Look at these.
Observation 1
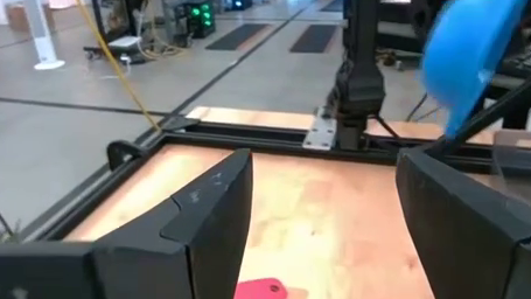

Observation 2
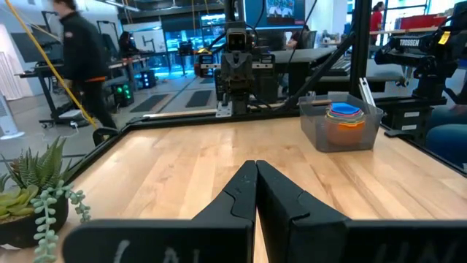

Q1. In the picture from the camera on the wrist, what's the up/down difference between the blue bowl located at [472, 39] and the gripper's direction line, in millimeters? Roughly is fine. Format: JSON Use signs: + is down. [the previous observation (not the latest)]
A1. {"down_mm": -30}

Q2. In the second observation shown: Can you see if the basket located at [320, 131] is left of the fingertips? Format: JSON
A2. {"answer": false}

